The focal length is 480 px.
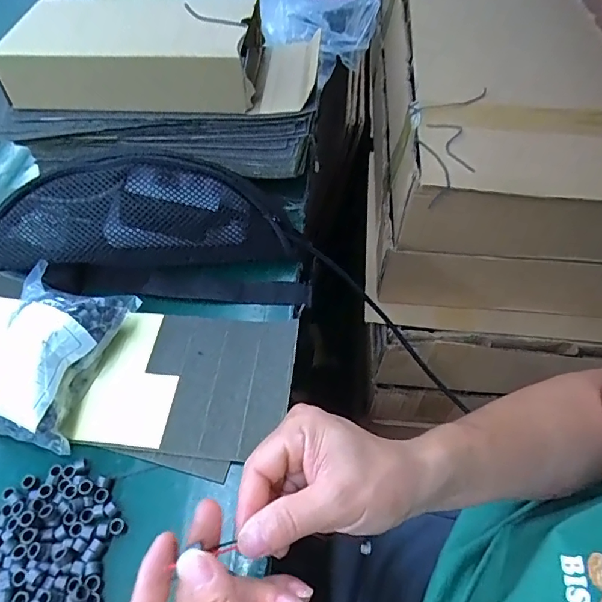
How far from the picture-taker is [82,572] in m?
0.30

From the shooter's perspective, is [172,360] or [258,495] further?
[172,360]

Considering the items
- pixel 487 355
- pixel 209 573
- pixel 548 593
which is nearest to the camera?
pixel 209 573

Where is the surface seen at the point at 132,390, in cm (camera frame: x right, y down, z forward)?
(-13.8, 7.3, 38.1)

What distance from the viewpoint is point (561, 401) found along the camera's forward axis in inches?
14.15

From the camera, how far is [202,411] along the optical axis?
366mm

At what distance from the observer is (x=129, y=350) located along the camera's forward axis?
15.97 inches

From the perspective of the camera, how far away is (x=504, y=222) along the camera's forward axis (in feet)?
1.70

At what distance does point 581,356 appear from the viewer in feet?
2.00

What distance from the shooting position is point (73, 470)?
338 millimetres

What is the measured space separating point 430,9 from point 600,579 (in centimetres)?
84.6

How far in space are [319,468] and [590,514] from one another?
0.17 meters

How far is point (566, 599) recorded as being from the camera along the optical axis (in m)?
0.28

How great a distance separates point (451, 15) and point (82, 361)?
798 millimetres

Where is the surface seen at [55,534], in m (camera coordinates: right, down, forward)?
(-0.166, 0.158, 0.311)

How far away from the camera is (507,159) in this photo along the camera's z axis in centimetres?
49.2

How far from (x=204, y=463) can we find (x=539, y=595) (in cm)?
23.0

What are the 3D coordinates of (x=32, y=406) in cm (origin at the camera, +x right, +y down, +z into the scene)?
(-18.9, 7.4, 32.6)

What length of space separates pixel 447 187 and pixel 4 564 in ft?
1.56

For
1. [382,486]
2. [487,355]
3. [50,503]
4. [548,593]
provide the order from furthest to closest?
[487,355] > [50,503] > [548,593] > [382,486]

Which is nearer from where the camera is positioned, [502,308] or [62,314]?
[62,314]

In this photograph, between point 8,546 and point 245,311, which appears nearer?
point 8,546

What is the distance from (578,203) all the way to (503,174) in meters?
0.08
